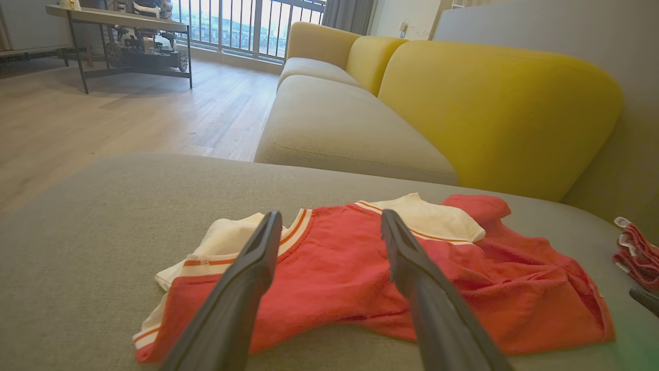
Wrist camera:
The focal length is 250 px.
true distance the garment at (361,279) to the yellow sofa at (463,103) (metres) ... 0.719
lens-to-garment at (361,279) distance (metres) ... 0.202
range pixel (443,35) to pixel (124,210) (metres) ... 1.628
depth reading for the yellow sofa at (463,103) (metres) ... 0.735
pixel (513,319) or pixel (197,41) in front ... pixel (513,319)
pixel (124,210) distance from viewpoint (metres) ... 0.273
pixel (463,115) / pixel (405,97) distance (metres) ... 0.403
d(pixel (197,41), pixel (198,24)) (metres) ... 0.176
